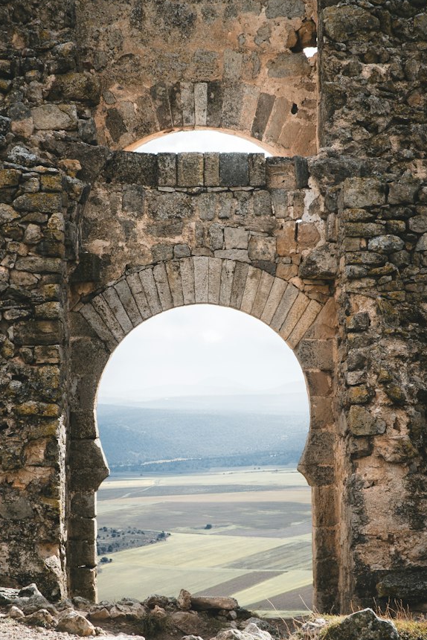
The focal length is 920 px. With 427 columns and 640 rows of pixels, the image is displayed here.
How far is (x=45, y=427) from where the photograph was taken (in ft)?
26.0

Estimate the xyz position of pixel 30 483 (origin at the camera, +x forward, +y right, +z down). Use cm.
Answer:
(785, -158, 140)

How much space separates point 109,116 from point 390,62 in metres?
2.93

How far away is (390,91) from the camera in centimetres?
935

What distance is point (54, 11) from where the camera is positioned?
9378 millimetres

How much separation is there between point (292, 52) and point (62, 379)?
4405mm

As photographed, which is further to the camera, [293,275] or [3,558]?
[293,275]

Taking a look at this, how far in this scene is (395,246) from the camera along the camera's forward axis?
877 centimetres

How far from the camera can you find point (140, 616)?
7.92 metres

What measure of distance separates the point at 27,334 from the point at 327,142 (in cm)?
355

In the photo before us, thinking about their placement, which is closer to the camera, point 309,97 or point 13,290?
point 13,290

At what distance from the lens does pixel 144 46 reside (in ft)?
32.3

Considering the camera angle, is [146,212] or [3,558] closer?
[3,558]

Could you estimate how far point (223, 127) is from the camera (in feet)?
32.4

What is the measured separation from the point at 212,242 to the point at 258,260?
1.61 ft

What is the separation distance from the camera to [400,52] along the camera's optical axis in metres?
9.38

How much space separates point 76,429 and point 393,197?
3.76 meters

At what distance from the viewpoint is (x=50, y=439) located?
790 cm

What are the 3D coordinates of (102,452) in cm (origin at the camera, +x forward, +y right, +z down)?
(880, -107, 127)

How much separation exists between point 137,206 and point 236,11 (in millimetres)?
2514

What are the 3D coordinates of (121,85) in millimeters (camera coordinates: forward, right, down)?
(9797, -967, -2454)
